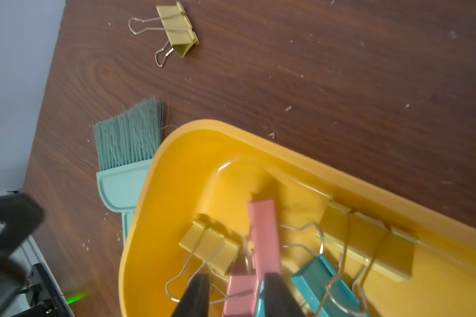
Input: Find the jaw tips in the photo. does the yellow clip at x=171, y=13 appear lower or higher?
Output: In the photo, the yellow clip at x=171, y=13 appears higher than the jaw tips.
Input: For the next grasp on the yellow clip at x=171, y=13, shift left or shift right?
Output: Left, as far as I can tell.
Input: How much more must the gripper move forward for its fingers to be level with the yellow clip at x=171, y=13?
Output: Looks like 0.211 m.
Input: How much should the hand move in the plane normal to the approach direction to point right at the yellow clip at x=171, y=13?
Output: The gripper should go 0.060 m left and 0.121 m up.
